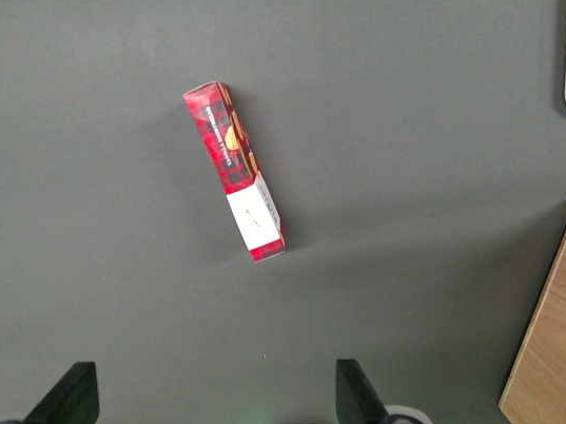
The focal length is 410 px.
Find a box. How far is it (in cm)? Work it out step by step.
Location: (234, 171)
Edges: (202, 86), (273, 255)
Span in pixels = sqrt((273 - 202)**2 + (255 - 86)**2) = 183 px
Real span ~ 21.2 cm
Depth = focal length * real span / span in pixels = 410 * 21.2 / 183 = 47.5 cm
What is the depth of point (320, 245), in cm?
59.8
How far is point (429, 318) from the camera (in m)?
0.624
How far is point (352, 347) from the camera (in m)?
0.645
